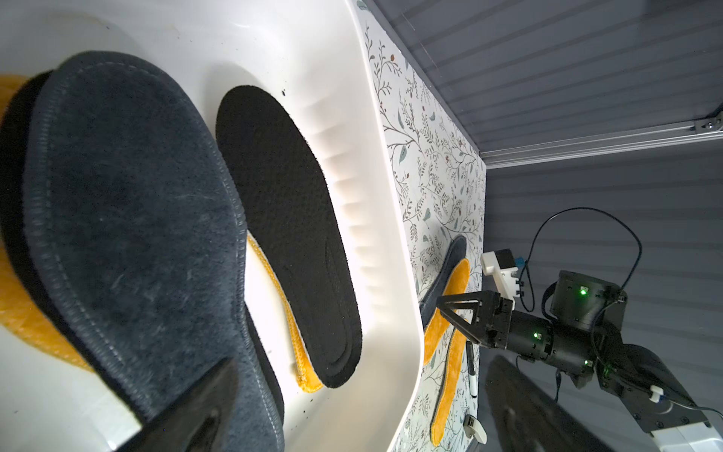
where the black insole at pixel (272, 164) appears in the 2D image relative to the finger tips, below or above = above
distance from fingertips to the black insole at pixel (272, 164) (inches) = 6
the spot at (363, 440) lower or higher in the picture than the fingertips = lower
